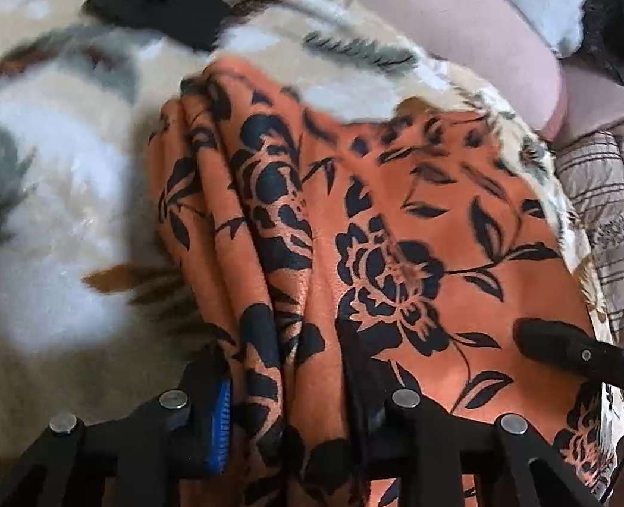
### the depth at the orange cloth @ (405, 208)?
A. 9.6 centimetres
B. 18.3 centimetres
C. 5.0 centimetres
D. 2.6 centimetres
B.

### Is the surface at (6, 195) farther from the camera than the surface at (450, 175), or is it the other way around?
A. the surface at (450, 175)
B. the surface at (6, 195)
A.

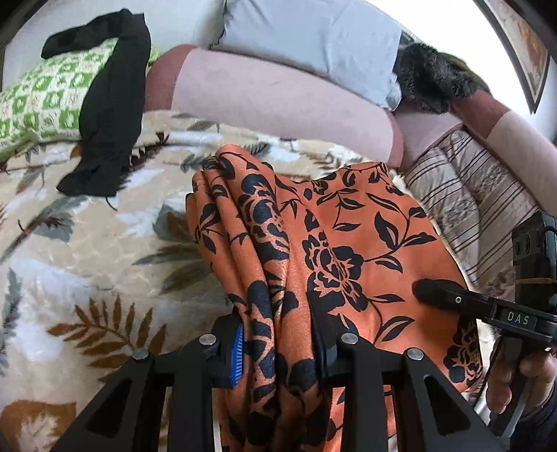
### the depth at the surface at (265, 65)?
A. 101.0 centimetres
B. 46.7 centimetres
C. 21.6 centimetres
B.

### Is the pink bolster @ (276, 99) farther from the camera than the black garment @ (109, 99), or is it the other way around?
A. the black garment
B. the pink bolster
B.

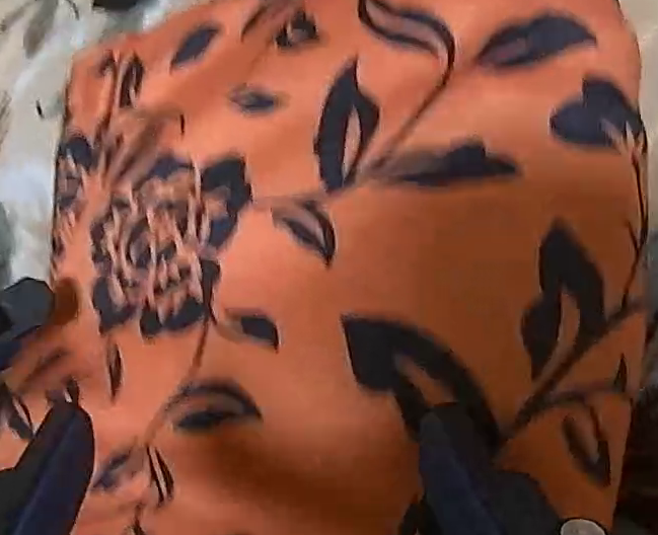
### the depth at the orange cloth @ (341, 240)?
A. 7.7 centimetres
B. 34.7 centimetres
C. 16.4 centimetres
C.

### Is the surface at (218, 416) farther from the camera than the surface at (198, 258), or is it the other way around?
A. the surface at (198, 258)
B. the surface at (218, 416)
A.

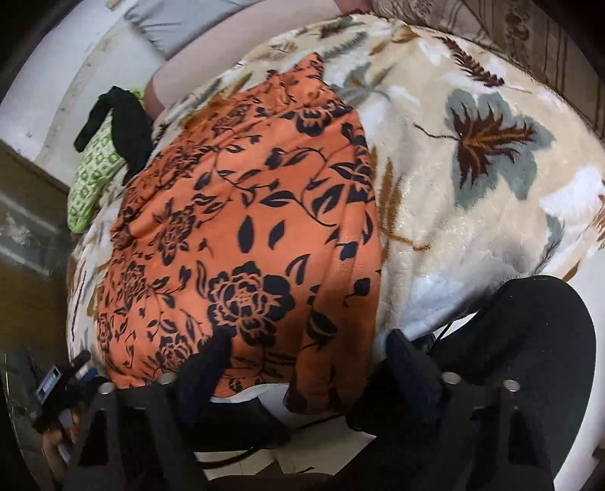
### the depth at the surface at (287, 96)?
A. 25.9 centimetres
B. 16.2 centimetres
A.

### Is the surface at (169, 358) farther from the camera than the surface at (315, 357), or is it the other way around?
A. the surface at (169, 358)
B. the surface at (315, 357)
A.

